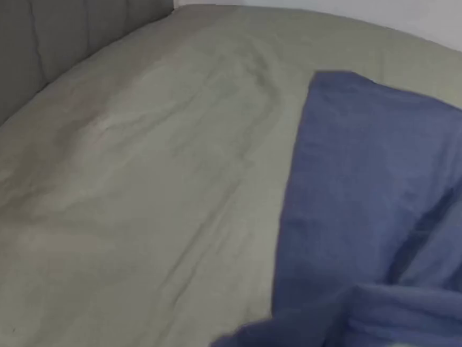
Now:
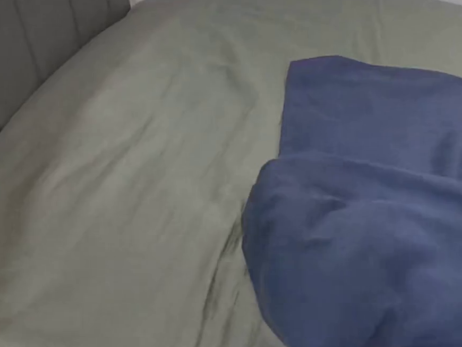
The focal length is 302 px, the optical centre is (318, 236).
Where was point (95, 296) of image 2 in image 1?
[129, 209]
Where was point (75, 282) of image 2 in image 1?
[113, 198]
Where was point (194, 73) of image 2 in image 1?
[230, 71]
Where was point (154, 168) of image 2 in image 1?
[193, 131]
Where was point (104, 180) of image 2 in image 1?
[149, 133]
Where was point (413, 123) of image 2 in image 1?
[402, 132]
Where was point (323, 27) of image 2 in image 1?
[341, 53]
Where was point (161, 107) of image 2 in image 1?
[201, 91]
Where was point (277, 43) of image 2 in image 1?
[301, 60]
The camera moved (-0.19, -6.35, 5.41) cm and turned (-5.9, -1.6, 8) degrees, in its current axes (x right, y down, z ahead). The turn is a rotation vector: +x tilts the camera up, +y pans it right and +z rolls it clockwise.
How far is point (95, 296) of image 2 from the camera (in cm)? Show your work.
Match in image 1: (129, 209)
Lens distortion: too large to triangulate
Estimated depth ~ 16.5 cm
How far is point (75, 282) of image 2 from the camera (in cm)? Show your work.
Match in image 1: (113, 198)
Lens distortion: too large to triangulate
Estimated depth ~ 16.8 cm
